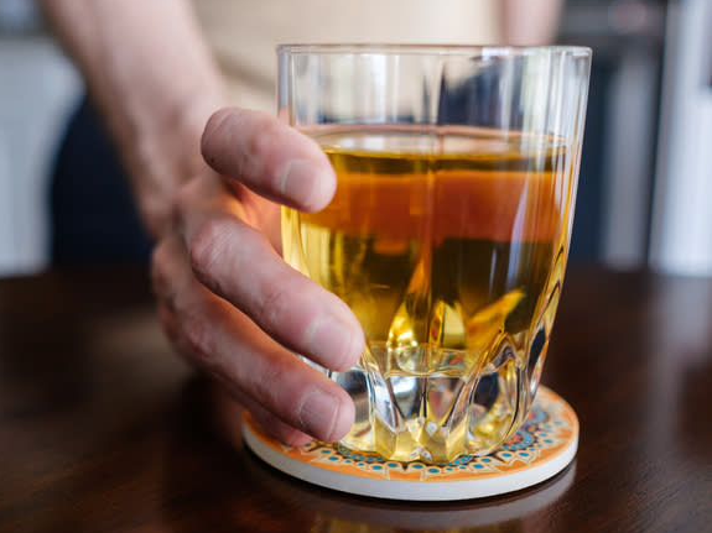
Question: bigger one? the round coaster at x=434, y=480 vs the glass of tea at x=441, y=226
Answer: glass of tea

Question: I'm about to grab the glass of tea at x=441, y=226. How wide is it? Answer in cm. Number only.
Answer: 7.3

Question: Looking at this photo, what's the depth of the glass of tea at x=441, y=226? Answer in cm. Number only.
Answer: 31.9

